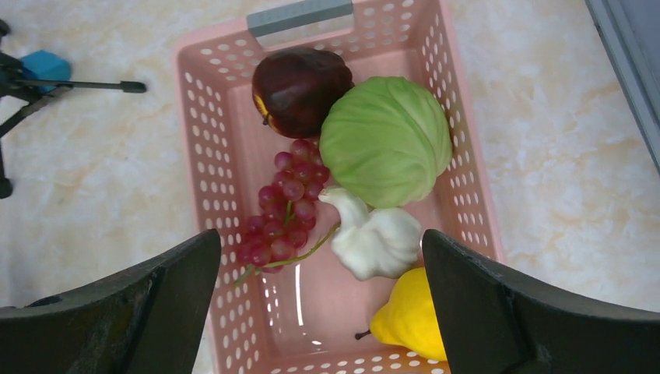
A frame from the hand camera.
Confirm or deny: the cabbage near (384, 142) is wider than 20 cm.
no
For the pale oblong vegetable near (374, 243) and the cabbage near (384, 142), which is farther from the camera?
the pale oblong vegetable
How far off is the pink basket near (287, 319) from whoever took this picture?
roughly 12.4 in
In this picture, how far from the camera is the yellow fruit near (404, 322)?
roughly 9.5 in
